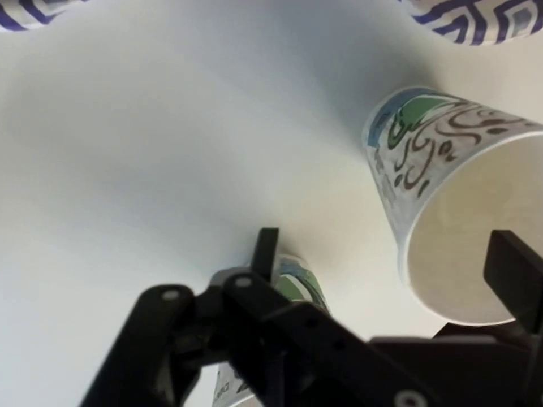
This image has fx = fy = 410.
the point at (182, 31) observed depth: 8 in
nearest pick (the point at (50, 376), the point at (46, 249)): the point at (46, 249)
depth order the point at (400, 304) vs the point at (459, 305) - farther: the point at (400, 304)
